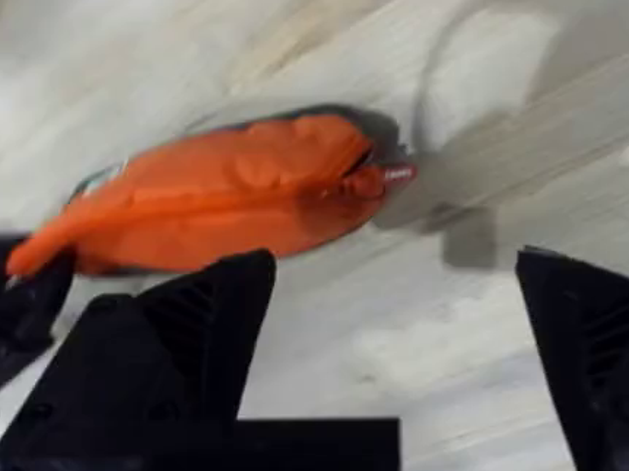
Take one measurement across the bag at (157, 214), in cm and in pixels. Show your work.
Actual size ≈ 20.9 cm
Opposite edges: (17, 248), (373, 163)
Apparent size = √((373 - 17)² + (248 - 163)²) = 366 px
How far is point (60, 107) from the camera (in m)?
0.382
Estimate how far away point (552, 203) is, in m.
0.318
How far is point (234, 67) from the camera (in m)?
0.345
